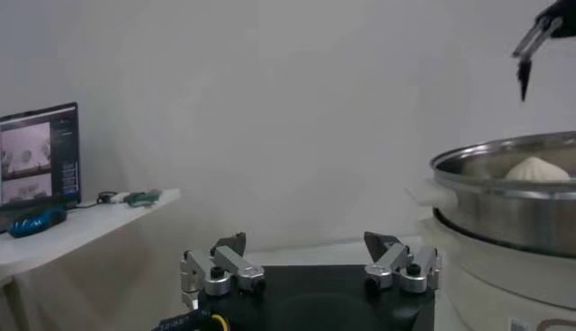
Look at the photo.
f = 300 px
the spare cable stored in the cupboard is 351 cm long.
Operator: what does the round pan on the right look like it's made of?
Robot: shiny metal
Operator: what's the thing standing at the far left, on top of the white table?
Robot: a computer screen
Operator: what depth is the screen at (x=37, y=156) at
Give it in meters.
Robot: 0.717 m
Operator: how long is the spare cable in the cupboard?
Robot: the spare cable is 351 cm long.
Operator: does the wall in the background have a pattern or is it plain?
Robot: plain, no pattern
